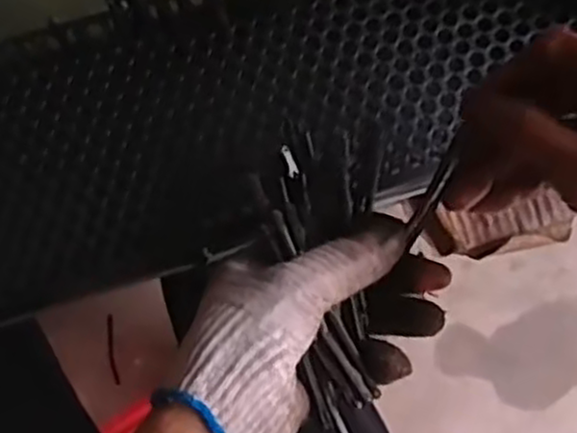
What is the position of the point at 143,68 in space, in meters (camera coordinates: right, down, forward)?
(-0.080, -0.080, 0.397)

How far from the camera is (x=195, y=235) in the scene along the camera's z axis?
38.8 cm

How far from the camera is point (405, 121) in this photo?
40.7 cm

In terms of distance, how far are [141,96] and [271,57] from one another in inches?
2.90

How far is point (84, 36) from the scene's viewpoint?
0.392 m

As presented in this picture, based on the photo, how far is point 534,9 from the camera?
428mm

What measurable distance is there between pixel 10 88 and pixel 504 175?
25.5cm

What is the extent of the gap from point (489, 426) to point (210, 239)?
80.9 cm

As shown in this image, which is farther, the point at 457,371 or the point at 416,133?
the point at 457,371

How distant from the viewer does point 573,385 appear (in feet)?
3.546

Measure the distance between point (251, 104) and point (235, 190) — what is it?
0.158ft

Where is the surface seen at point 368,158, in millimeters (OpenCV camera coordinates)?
(41, -31, 400)

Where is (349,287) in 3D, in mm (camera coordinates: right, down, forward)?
(25, 31, 334)

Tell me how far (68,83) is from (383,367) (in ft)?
0.714

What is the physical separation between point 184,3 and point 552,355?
0.851 m

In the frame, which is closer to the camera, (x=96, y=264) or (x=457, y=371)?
(x=96, y=264)

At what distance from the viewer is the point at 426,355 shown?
3.490 ft

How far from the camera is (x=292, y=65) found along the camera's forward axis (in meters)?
0.404

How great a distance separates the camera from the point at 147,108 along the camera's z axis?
39.5cm

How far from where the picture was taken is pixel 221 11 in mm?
402
